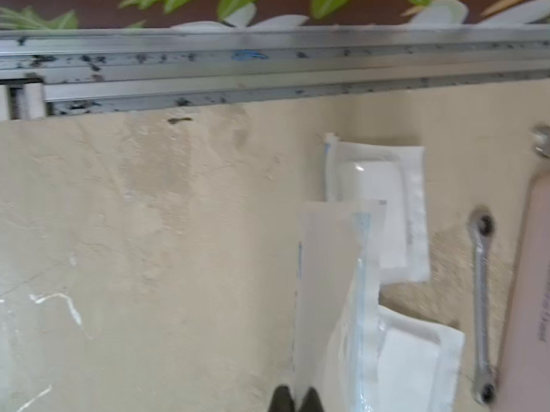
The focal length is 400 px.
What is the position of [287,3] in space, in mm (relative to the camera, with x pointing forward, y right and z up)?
(283, 9, 136)

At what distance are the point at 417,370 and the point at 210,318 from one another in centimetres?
15.1

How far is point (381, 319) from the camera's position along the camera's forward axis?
11.20 inches

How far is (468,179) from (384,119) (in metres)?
0.089

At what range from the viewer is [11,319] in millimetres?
227

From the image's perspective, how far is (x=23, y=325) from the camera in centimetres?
22.8

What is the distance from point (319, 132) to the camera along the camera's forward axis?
11.21 inches

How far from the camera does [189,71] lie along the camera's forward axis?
304 mm

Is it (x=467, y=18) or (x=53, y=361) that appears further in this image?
(x=467, y=18)

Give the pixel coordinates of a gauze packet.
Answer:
(335, 276)

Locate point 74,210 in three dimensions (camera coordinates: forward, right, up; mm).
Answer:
(237, -113, -2)

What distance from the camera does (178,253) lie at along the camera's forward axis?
25.3cm

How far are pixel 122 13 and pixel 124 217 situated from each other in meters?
0.124

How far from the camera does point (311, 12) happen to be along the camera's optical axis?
30.5 centimetres

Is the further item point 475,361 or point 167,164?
point 475,361

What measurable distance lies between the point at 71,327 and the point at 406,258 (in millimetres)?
220

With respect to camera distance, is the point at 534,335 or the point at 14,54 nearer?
the point at 14,54

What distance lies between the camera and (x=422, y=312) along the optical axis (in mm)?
304
